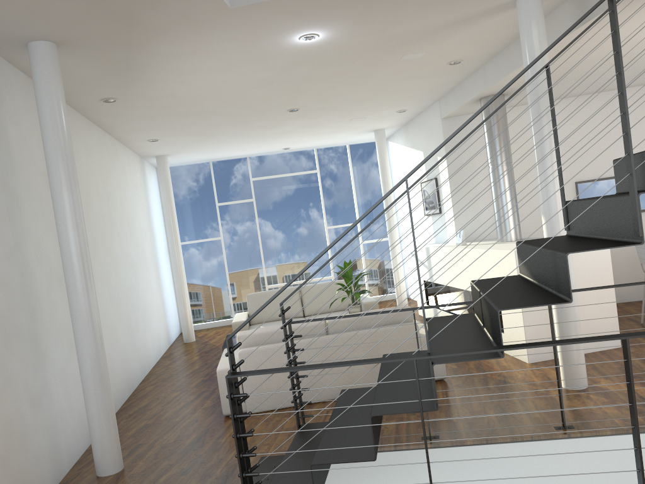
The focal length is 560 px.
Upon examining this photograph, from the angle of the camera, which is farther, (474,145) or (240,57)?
(474,145)

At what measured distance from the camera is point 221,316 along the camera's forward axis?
825 centimetres

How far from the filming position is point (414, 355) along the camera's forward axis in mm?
1954

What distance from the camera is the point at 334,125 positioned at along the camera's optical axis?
6673 mm

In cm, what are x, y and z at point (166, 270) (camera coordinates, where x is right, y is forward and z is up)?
(-214, 766, -19)

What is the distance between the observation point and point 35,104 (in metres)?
3.58

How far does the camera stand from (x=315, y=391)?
153 inches

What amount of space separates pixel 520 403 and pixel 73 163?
2.93 m

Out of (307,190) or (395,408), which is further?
(307,190)

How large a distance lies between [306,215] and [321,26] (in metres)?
5.06

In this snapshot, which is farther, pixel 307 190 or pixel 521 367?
pixel 307 190

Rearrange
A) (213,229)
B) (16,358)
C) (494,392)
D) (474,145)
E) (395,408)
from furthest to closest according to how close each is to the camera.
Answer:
(213,229) > (474,145) > (494,392) > (16,358) > (395,408)

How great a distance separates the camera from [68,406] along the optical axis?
3397 millimetres

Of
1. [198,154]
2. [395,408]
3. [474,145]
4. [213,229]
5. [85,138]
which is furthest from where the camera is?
[213,229]

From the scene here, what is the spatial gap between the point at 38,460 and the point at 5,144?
1698mm

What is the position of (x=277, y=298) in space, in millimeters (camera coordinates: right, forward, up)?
(-529, 6558, -490)

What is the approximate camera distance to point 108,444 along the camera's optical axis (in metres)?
3.11

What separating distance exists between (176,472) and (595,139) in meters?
5.16

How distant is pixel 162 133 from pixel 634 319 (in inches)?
193

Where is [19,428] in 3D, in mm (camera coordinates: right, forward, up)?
(-1480, 2730, -842)

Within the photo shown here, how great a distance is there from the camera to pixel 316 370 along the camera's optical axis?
389 cm

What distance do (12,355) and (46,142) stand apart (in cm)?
114

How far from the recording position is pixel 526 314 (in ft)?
13.5
